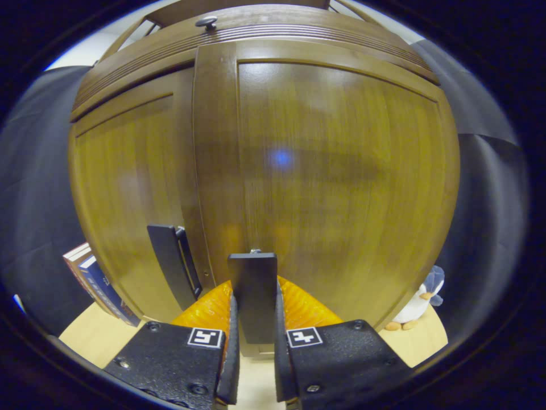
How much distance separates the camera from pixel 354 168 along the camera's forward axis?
0.465 ft

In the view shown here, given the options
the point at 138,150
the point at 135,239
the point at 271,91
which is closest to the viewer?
the point at 271,91

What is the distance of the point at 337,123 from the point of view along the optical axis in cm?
13.0

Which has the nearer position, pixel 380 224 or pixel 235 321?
pixel 235 321

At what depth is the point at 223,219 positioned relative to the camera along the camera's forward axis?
0.519 feet

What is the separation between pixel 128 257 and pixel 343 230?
0.939 ft

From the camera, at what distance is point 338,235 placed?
163 mm

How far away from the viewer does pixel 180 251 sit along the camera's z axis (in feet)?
0.477

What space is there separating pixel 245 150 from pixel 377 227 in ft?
0.481

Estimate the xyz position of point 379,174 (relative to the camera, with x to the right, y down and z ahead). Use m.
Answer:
(0.096, -0.031, 0.142)

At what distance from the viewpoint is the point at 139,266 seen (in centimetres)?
20.3

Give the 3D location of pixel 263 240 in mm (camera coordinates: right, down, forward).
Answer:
(-8, 37, 166)

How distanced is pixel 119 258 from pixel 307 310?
0.286 metres

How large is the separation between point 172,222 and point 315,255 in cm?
15.4

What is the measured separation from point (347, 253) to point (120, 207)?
0.271m

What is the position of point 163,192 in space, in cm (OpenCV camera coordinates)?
(-11.1, -1.6, 16.2)

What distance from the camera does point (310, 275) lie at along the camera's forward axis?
182mm

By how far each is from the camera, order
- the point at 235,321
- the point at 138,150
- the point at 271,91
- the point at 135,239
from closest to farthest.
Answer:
1. the point at 235,321
2. the point at 271,91
3. the point at 138,150
4. the point at 135,239

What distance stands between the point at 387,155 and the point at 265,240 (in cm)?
14.3

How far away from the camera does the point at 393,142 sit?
5.16 inches

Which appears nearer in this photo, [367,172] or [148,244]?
[367,172]

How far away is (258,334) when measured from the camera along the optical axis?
0.391 feet
